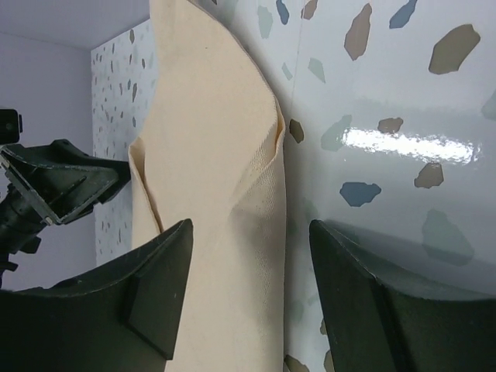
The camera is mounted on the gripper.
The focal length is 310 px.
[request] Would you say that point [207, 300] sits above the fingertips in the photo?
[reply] no
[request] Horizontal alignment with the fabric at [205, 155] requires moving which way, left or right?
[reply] left
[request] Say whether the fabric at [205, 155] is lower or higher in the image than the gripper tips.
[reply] higher
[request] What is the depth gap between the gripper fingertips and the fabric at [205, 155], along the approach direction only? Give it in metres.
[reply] 0.090
